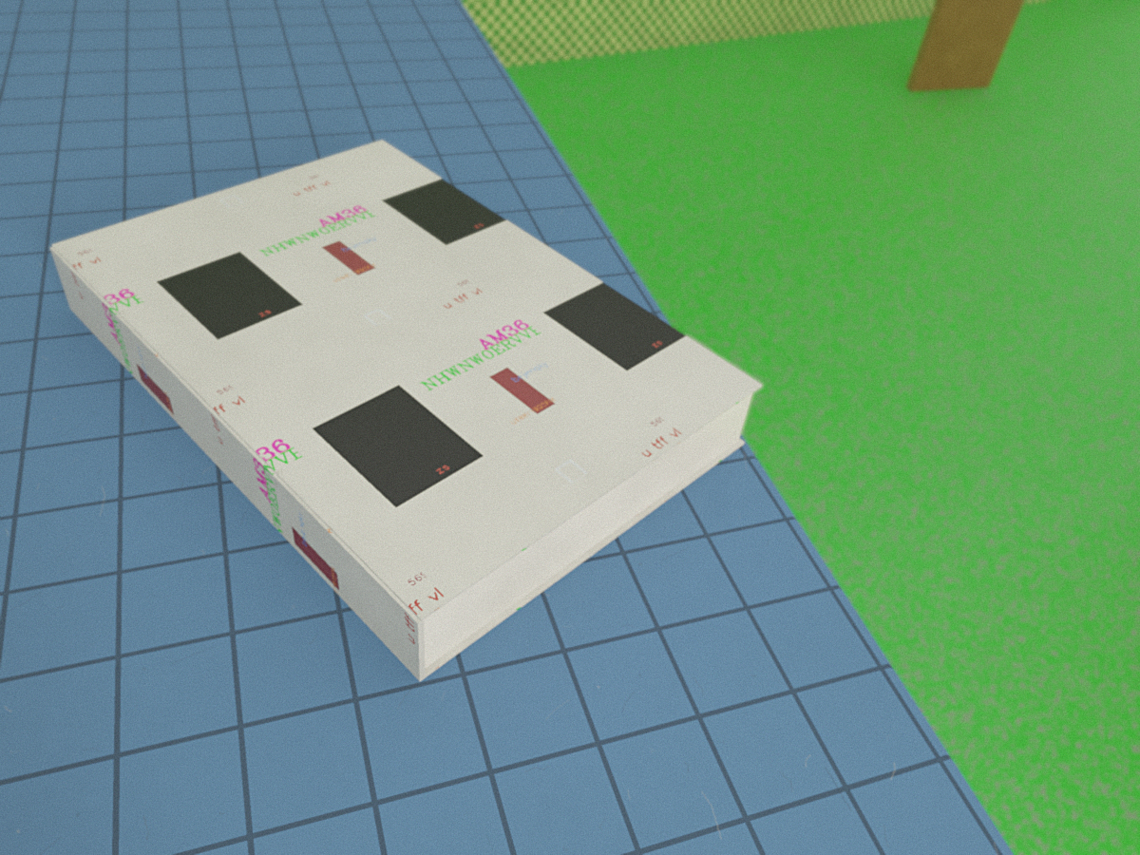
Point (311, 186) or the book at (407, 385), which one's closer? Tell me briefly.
The book at (407, 385) is in front.
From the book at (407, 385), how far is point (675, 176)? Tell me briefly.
Just about 2.112 m.
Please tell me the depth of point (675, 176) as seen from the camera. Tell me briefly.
Point (675, 176) sits about 2.320 m away.
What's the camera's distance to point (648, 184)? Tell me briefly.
Point (648, 184) sits about 2.275 m away.
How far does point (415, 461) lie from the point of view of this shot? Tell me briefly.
0.298 m from the camera.
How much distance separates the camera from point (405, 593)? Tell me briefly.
0.260 m from the camera.
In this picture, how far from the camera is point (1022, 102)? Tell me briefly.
2.882 m.
